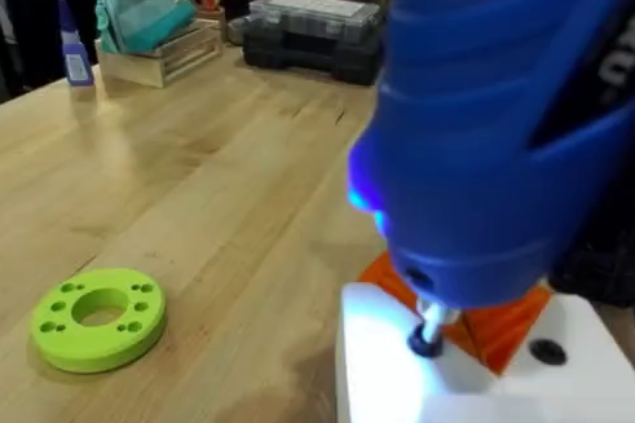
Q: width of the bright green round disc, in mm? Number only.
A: 88
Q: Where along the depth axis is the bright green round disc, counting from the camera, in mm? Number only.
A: 314
